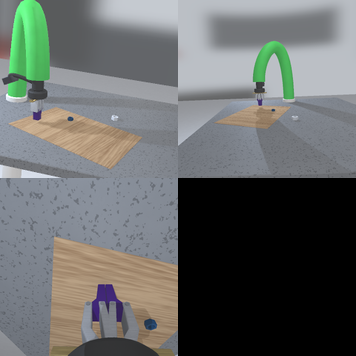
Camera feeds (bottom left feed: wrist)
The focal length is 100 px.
Q: Please verify whether the lens is less than 450 mm from the nut near <149, 323>.
(A) No
(B) Yes
A: B
Q: depth of the surface at <147, 254>
(A) 62 mm
(B) 29 mm
(C) 278 mm
(D) 131 mm
A: D
Q: Calculate the distance from the surface at <29, 204> to the surface at <76, 207>.
(A) 50 mm
(B) 20 mm
(C) 32 mm
A: A
